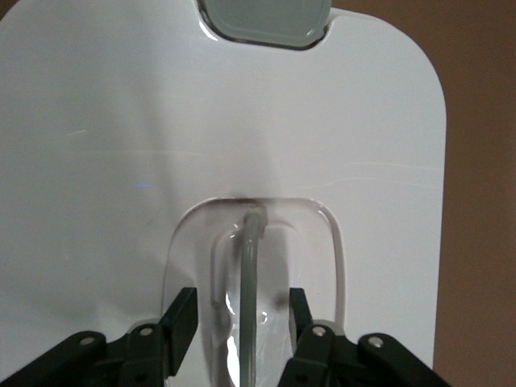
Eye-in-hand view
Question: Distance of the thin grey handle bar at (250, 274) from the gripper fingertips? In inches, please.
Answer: about 1.0in

